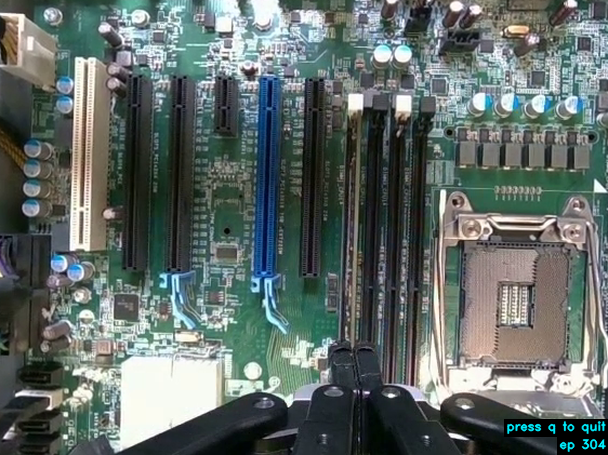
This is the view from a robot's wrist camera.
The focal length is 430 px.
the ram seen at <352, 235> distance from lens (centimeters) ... 19.8
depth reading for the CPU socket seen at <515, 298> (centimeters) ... 19.4
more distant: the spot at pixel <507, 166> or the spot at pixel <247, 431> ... spot at pixel <507, 166>
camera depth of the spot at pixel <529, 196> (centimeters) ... 19.5
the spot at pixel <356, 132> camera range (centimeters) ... 19.1
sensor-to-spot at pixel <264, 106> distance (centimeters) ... 19.4
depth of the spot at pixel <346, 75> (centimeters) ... 20.2
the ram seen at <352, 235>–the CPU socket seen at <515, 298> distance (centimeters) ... 8.2
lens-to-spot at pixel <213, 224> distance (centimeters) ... 20.4
